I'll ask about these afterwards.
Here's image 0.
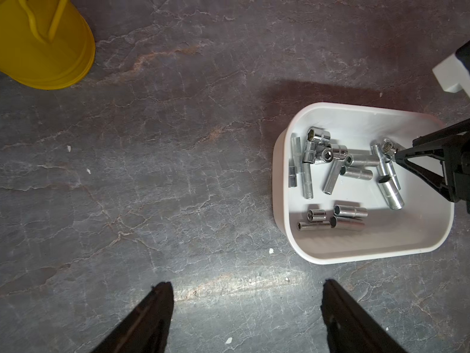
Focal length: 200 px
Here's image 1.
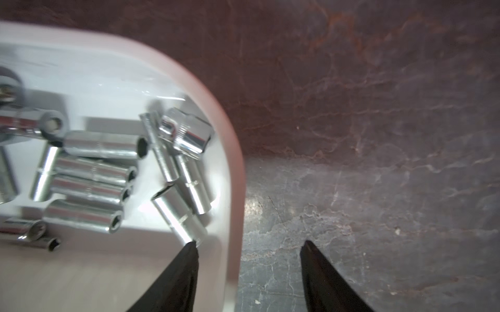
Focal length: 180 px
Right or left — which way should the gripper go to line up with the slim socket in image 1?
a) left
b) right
a
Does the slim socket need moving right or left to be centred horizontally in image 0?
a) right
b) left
b
